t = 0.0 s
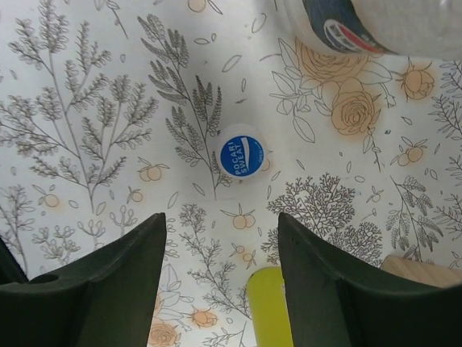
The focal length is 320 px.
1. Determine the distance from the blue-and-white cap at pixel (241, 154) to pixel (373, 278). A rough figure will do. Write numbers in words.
one hundred fifteen millimetres
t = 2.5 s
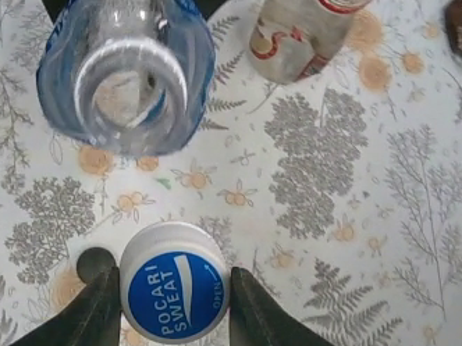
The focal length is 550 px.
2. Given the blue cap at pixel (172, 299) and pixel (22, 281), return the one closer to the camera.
the blue cap at pixel (172, 299)
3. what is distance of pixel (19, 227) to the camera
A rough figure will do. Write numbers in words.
three hundred ninety-six millimetres
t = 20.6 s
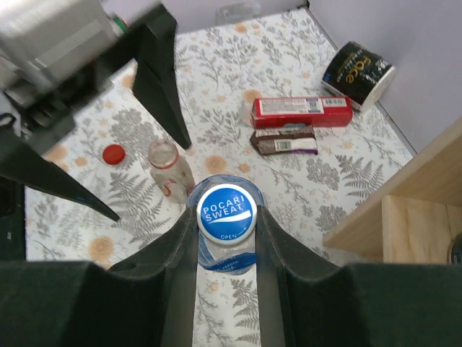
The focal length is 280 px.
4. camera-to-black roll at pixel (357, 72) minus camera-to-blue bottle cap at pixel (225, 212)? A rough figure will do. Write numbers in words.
three hundred ninety-six millimetres
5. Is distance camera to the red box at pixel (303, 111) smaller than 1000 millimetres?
yes
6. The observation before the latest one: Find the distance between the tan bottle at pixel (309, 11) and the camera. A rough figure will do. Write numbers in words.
three hundred sixty-six millimetres
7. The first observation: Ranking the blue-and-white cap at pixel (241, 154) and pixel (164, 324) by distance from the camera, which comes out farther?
pixel (164, 324)
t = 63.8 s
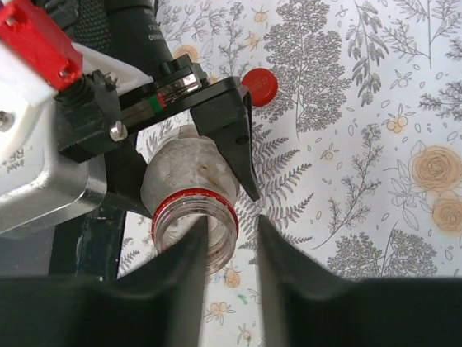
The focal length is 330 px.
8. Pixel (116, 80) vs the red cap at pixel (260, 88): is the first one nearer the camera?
yes
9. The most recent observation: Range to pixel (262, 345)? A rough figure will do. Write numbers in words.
three hundred eighteen millimetres
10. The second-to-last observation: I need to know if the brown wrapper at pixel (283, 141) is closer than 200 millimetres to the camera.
no
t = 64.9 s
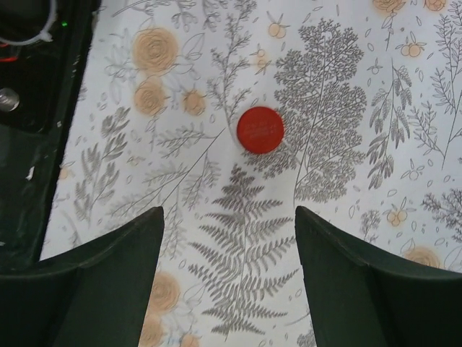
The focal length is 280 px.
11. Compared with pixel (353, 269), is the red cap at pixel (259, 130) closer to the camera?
no
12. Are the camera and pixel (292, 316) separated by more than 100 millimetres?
yes
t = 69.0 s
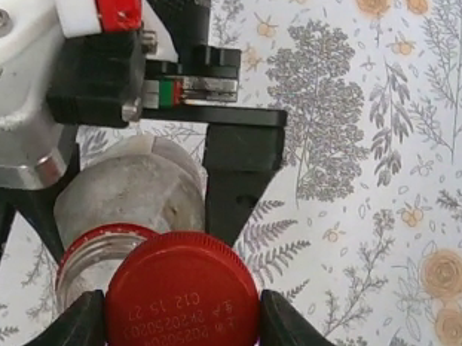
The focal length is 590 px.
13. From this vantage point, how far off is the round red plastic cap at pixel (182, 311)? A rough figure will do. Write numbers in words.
one hundred thirty-nine millimetres
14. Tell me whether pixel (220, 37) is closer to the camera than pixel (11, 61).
no
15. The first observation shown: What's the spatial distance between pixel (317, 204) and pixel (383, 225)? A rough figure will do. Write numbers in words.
fifty-three millimetres
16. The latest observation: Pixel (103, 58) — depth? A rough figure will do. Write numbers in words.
one hundred fifteen millimetres
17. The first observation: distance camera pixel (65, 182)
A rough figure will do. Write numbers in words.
one hundred ninety-five millimetres
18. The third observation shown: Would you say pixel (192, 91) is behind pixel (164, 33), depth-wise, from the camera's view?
yes
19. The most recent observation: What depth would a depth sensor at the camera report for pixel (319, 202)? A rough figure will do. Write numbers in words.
four hundred sixty-seven millimetres
